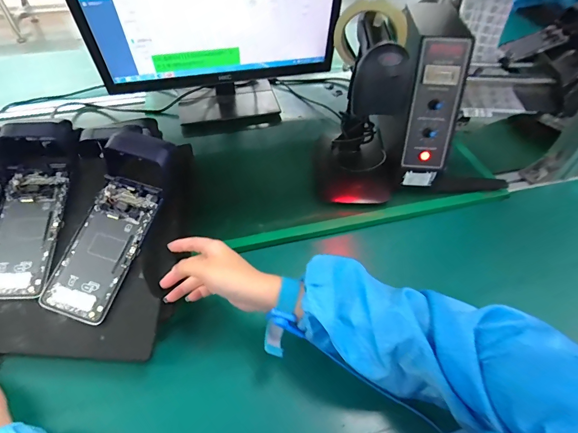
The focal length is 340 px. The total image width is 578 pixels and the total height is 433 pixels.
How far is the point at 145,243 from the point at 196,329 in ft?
0.401

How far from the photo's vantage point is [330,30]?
634 millimetres

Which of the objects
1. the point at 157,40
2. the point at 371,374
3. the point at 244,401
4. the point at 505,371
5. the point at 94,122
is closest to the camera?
the point at 505,371

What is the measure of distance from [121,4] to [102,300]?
0.461 metres

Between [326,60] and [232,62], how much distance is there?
19.0 cm

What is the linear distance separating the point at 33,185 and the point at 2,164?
5.4 cm

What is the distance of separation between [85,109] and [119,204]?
47.5 centimetres

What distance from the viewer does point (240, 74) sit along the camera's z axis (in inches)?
26.93

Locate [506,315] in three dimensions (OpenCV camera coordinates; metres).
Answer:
(0.202, 0.092, 0.317)

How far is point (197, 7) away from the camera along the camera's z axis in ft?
1.866

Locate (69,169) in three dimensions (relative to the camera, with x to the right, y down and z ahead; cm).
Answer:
(-28.4, -6.0, 43.5)

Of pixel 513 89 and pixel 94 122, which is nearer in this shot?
pixel 513 89

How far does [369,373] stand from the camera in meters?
0.327

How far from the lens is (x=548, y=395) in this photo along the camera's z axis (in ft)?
0.777

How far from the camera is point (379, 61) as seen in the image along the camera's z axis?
1.260 feet

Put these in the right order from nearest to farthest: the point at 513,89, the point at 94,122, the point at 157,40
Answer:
the point at 513,89, the point at 157,40, the point at 94,122

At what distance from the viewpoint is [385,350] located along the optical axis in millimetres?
323

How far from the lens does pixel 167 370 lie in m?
0.404

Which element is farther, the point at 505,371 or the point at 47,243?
the point at 47,243

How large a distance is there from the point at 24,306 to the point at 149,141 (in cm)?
23.3

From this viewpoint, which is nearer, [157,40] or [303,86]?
[157,40]

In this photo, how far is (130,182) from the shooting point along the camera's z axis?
41.5 cm

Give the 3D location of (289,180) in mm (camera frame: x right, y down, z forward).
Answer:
(0, -66, 620)
